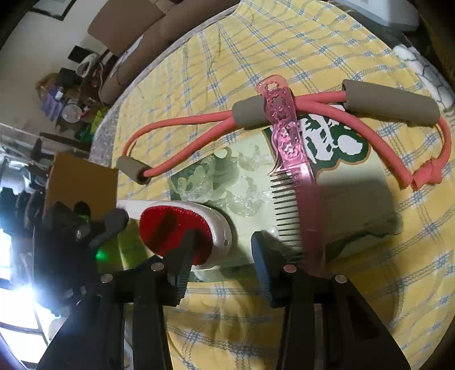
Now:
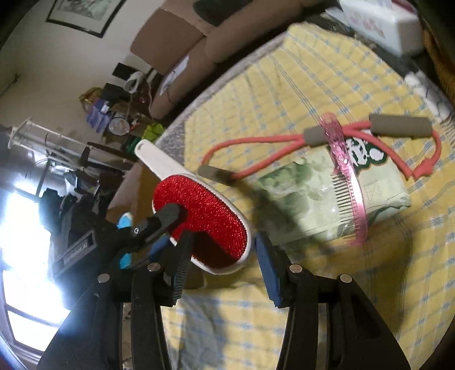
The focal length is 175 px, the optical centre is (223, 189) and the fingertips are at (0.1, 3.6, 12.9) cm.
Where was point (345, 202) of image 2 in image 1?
[290, 223]
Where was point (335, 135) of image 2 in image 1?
[282, 109]
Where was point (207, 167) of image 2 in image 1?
[127, 158]
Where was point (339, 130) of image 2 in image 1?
[290, 102]
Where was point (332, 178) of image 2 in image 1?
[272, 182]
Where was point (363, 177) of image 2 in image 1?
[324, 183]
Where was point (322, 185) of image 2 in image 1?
[252, 193]
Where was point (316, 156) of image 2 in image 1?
[246, 145]
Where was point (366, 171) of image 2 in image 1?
[331, 172]
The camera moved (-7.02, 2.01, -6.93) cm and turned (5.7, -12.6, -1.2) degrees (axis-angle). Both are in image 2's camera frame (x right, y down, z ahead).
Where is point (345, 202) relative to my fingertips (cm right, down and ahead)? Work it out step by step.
Match in image 1: (290, 223)
Lens distortion: large, but it mostly cancels out here
Corrected for the turn = (290, 223) rotated by (-5.7, 12.6, 1.2) degrees = (341, 249)
Parallax in y = 249 - 202 = 47 px
Pixels from centre = 249 - 189 = 60 px
Depth = (focal length * move down - pixels from centre * move ahead) / parallax = (175 * 2.01 - 60 * (-6.93)) / 47 = (351.75 - (-415.8)) / 47 = 767.55 / 47 = 16.3 cm
Right of the camera ~ 13.8 cm
Down from the camera ~ 1.5 cm
Offset = (right, down, depth) - fingertips = (13.8, 1.5, 16.3) - (0.1, 3.6, 12.9) = (13.7, -2.1, 3.4) cm
Between the fingers? no
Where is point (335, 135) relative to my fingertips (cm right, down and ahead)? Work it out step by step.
Match in image 1: (282, 109)
Lens distortion: too large to triangulate
Depth ~ 18.2 cm
Right of the camera ~ 14.3 cm
Down from the camera ~ -6.8 cm
Offset = (right, down, depth) - fingertips = (14.3, -6.8, 18.2) - (0.1, 3.6, 12.9) = (14.2, -10.4, 5.3) cm
Between the fingers? no
